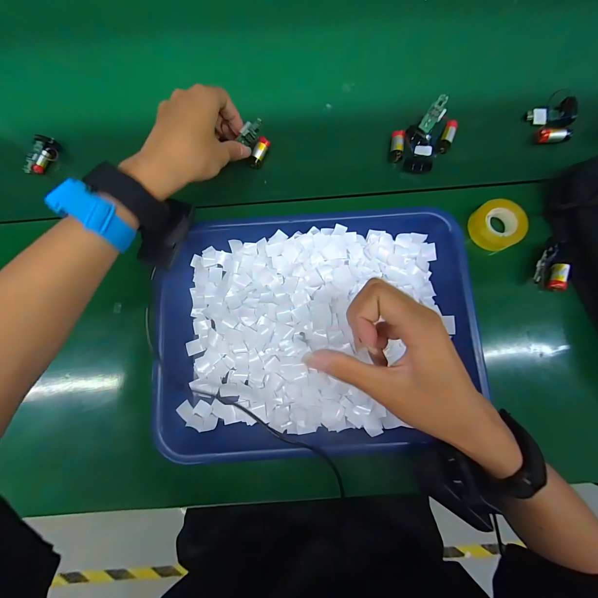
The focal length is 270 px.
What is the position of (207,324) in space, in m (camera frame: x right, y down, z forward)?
(-0.107, 0.030, 0.318)

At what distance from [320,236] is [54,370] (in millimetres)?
345

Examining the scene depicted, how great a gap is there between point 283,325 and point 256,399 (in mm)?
86

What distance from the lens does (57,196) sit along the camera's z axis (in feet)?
0.646

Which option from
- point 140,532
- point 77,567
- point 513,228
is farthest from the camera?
point 140,532

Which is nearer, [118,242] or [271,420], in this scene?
[118,242]

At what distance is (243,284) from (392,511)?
12.80 inches

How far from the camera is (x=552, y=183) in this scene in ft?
1.091

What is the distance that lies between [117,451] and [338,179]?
46.6cm

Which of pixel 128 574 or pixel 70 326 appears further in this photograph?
pixel 128 574

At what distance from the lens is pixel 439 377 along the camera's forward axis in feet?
0.581

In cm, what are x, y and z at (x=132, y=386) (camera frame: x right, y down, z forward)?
(-20.0, 10.5, 32.9)

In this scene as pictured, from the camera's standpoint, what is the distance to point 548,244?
1.029 ft

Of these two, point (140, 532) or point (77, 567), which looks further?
point (140, 532)

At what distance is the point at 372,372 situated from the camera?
18.8 cm

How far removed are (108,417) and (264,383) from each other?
7.40 inches

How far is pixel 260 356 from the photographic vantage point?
0.999 ft

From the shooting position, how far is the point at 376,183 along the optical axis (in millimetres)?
415

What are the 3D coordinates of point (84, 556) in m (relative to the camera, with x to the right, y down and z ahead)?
(-0.742, 0.893, 0.950)

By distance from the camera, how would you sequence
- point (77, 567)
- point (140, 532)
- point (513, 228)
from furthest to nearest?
point (140, 532)
point (77, 567)
point (513, 228)

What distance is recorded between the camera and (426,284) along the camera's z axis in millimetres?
320

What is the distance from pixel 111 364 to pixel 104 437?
80 millimetres

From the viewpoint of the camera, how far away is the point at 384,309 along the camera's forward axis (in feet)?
0.603
